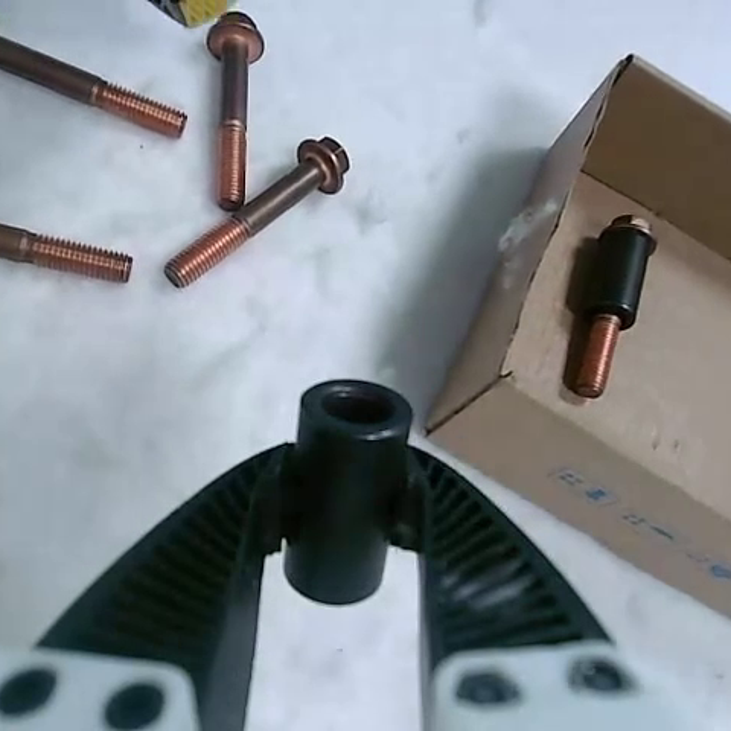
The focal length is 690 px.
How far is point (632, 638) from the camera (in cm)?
20.9
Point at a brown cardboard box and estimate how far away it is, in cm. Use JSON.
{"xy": [509, 360], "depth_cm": 17.7}
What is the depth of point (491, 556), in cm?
10.0
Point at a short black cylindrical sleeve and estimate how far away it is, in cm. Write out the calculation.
Location: (346, 497)
Endpoints: (323, 602), (364, 384)
Size in the image = √((364 − 323)² + (602 − 384)²) = 222 px
Physical size ≈ 4.1 cm
Distance from the camera = focal length × physical size / size in the image = 690 × 4.1 / 222 = 12.7 cm
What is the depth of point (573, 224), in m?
0.271
